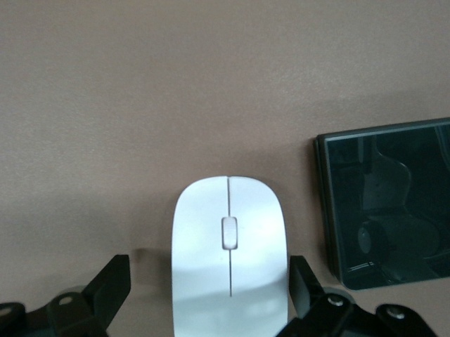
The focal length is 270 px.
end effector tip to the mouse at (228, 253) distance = 4.4 cm.
